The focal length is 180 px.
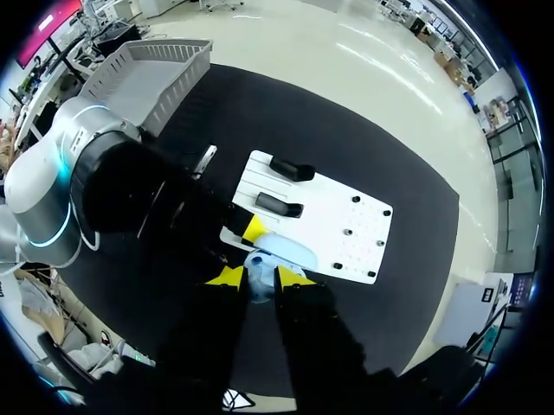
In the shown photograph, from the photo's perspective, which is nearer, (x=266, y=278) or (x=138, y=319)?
(x=266, y=278)

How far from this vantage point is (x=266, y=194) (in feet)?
0.863

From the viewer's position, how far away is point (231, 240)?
271mm

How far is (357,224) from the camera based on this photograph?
0.295m

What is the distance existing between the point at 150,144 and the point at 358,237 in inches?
16.62

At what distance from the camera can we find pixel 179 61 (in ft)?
1.069

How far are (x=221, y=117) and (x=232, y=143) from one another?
62mm

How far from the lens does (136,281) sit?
245mm

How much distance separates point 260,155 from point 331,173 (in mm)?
129

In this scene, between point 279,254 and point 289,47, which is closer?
point 279,254

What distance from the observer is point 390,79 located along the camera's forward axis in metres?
0.426

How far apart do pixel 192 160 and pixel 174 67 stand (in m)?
0.294

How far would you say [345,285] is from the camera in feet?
0.913

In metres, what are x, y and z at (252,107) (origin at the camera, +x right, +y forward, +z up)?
(-0.028, 0.315, 0.180)

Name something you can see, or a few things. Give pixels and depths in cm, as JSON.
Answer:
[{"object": "earbud", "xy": [258, 288], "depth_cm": 10.3}, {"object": "case", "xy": [287, 251], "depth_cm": 11.8}]

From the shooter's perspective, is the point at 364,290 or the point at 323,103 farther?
the point at 323,103

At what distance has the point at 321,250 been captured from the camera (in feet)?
0.925

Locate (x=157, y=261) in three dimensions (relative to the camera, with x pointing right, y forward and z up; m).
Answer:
(-0.184, 0.256, -0.100)
